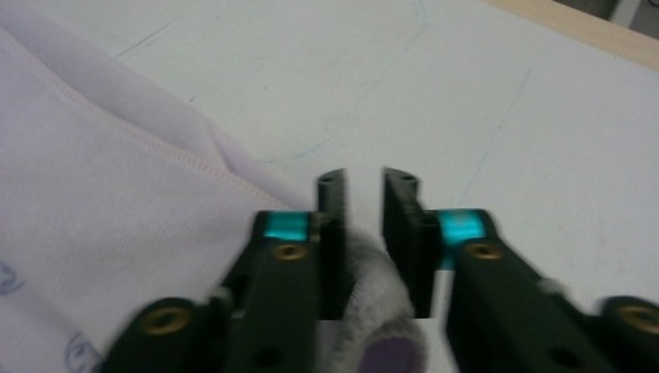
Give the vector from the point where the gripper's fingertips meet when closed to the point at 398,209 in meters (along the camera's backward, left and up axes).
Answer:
(0.021, -0.010, 0.000)

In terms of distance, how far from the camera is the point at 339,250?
0.265 ft

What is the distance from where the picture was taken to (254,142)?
0.560ft

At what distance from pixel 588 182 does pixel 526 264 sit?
0.138 metres

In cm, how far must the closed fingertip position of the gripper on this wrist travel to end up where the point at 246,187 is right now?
5.6

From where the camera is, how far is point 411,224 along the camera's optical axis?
0.268 ft

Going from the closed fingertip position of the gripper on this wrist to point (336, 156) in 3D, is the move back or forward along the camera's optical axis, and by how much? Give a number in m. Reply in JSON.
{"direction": "forward", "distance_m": 0.056}

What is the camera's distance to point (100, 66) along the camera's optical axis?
7.35 inches

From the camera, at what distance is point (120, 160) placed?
147 mm

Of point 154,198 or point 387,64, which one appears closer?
point 154,198

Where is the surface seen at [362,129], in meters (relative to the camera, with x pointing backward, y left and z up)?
(-0.178, -0.018, 0.030)

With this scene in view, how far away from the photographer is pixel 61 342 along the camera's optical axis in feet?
0.400

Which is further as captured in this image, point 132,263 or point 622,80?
point 622,80

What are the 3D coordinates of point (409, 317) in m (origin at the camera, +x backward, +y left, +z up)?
(-0.084, -0.020, -0.033)

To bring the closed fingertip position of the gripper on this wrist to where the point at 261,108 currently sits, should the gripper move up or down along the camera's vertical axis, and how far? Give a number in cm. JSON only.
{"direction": "up", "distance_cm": 4.9}

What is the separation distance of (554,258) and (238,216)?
136 millimetres

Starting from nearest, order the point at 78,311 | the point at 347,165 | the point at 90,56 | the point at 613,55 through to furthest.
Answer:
the point at 78,311
the point at 347,165
the point at 90,56
the point at 613,55

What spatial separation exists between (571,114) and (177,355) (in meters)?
0.223

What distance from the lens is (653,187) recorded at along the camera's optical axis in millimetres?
169

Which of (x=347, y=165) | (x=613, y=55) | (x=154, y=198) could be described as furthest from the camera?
(x=613, y=55)

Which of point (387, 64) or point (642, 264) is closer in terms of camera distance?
point (642, 264)

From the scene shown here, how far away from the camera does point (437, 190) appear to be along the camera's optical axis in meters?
0.162

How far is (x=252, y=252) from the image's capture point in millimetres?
75

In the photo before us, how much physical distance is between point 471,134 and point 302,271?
0.147m

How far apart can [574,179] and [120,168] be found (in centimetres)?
21.4

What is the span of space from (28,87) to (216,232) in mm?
142

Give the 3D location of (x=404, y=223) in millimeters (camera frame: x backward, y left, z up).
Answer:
(-86, -19, -9)
